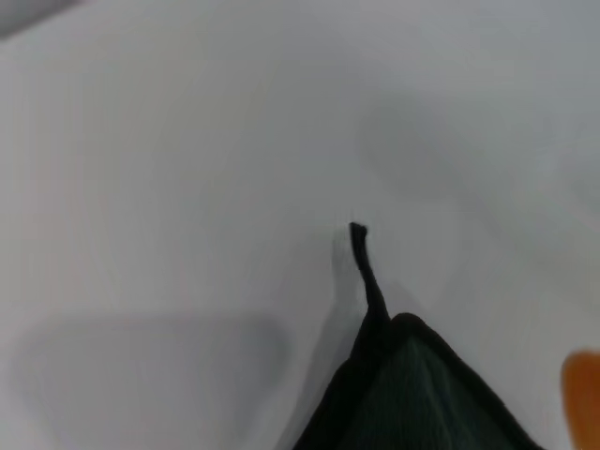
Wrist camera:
Input: How far apart, point to point, are the spot at (177, 82) and the spot at (235, 333) in m?
Output: About 0.13 metres.
Input: Compared to the spot at (235, 333), how much farther from the lens is the spot at (177, 82) in m?
Output: About 0.05 metres.
Input: Which is farther out, the spot at (187, 163) or the spot at (449, 421)?
Output: The spot at (187, 163).
Input: How far apart, point to point, are the spot at (187, 163) and the spot at (138, 357) in m?
Output: About 0.09 metres.
